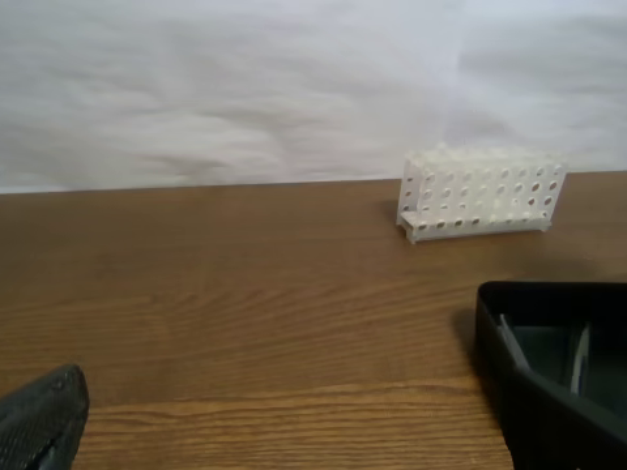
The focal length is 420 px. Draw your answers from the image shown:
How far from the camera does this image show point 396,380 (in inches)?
12.52

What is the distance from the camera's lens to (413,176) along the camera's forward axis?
1.540ft

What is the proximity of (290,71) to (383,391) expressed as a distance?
1.379 feet

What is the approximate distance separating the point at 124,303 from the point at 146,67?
314mm

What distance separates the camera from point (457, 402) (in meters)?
0.302

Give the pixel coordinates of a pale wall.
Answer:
(208, 78)

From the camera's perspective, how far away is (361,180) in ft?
2.132

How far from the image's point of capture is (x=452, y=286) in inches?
16.72

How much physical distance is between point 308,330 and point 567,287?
221mm

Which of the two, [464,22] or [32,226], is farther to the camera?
[464,22]

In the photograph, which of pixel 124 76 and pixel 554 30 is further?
pixel 554 30

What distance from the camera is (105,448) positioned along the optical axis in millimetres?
260

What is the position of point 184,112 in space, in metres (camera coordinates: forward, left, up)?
(0.563, 0.174, 0.165)

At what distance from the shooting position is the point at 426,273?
44.2cm

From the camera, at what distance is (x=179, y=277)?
1.390ft

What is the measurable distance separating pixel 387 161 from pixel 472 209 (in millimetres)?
186

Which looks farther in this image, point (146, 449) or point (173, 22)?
point (173, 22)

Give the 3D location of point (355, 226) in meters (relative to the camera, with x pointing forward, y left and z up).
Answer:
(0.527, -0.052, 0.010)
